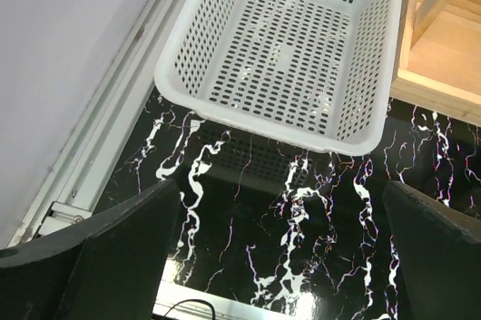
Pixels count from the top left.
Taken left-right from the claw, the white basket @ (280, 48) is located 0.013m left.
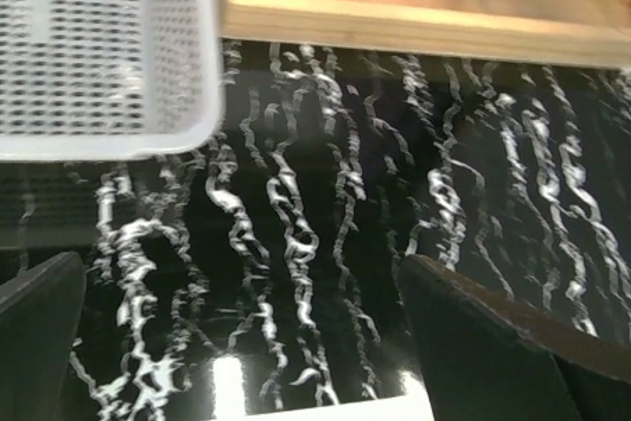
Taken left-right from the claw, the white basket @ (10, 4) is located 0.215m left.
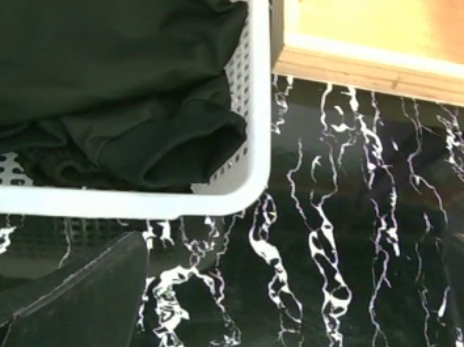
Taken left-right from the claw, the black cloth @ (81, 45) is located 0.160m left.
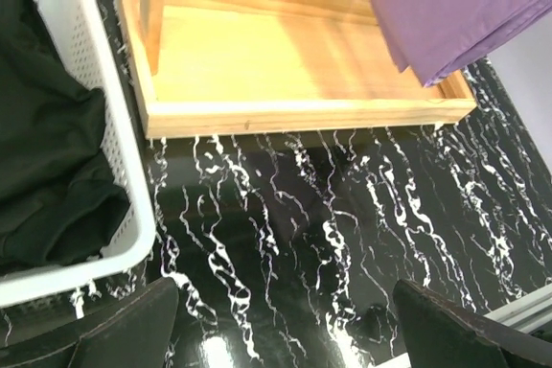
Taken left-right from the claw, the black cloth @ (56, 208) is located 0.199m left.
